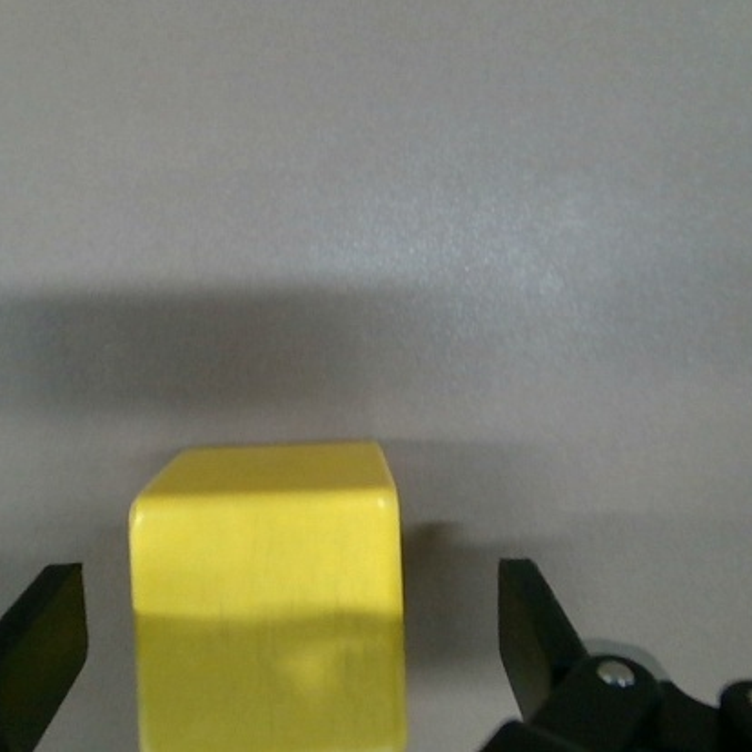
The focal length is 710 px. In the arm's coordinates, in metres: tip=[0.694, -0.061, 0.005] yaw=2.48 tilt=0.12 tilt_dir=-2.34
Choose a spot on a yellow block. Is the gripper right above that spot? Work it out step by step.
Yellow block: at (267, 578)
Going straight down, the gripper lands at: (292, 574)
Gap right in the image: about -0.003 m
Gap up in the image: about 0.013 m
Image right, in the arm's axes = (cos(yaw), sin(yaw)) = (cos(2.48), sin(2.48)) = (-0.789, 0.614)
Image up, in the arm's axes = (-sin(yaw), cos(yaw)) = (-0.614, -0.789)
Move = gap right * image right + gap up * image up = -0.003 * (-0.789, 0.614) + 0.013 * (-0.614, -0.789) = (-0.006, -0.012) m
Goal = tip + move = (0.694, -0.061) + (-0.006, -0.012) = (0.688, -0.073) m
Distance to move = sqrt((-0.006)^2 + (-0.012)^2) = 0.013 m
Lined up (within 0.02 m)? 0.013 < 0.02, so yes
